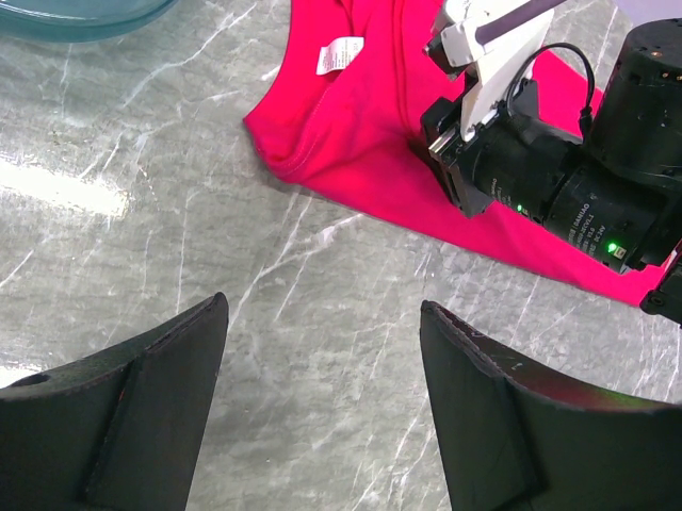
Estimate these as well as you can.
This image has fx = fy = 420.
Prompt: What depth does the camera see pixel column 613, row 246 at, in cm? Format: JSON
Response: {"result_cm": 21.9}

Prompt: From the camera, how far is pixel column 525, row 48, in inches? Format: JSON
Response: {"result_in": 8.6}

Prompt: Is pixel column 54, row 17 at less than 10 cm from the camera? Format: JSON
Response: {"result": false}

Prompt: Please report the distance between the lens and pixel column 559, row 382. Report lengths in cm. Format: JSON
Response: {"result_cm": 7.8}

